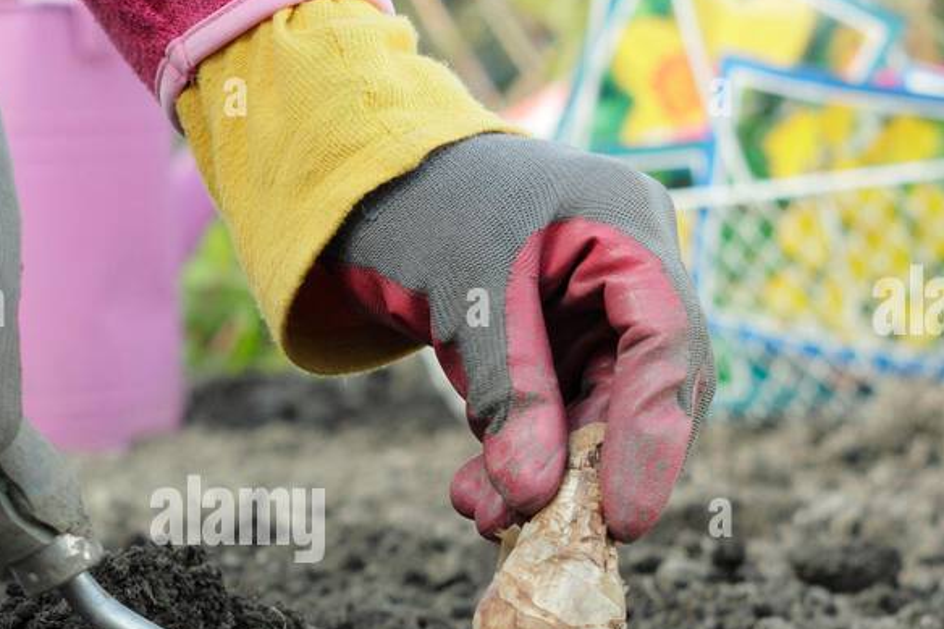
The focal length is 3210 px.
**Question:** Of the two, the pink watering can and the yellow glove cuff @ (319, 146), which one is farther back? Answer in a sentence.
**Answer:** The pink watering can is the farther one.

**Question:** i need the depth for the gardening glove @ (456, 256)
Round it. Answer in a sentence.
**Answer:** I'd estimate 3 ft.

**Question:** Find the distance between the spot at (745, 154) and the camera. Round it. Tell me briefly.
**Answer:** Estimated at 6 ft.

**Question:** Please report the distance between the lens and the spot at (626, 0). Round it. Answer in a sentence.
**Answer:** The depth is 6 ft.

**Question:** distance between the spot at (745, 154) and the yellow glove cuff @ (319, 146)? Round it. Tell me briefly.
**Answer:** Roughly 3 ft in a straight line.

